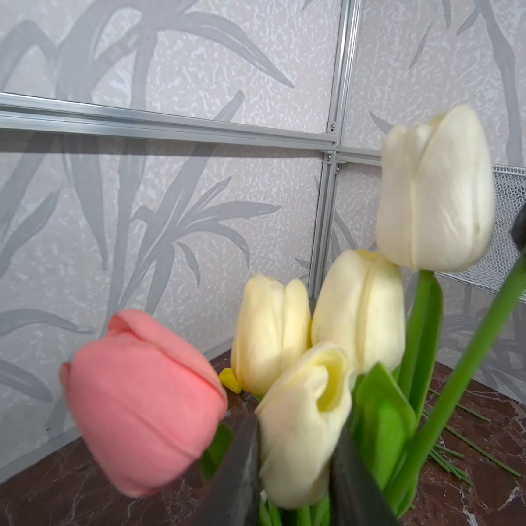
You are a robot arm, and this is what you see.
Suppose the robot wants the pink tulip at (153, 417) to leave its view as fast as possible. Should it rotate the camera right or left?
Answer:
right
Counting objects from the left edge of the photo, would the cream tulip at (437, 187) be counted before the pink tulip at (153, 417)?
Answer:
no
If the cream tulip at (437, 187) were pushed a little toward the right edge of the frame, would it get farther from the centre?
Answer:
yes
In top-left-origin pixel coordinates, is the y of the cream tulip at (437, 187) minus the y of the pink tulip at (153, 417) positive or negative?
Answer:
negative
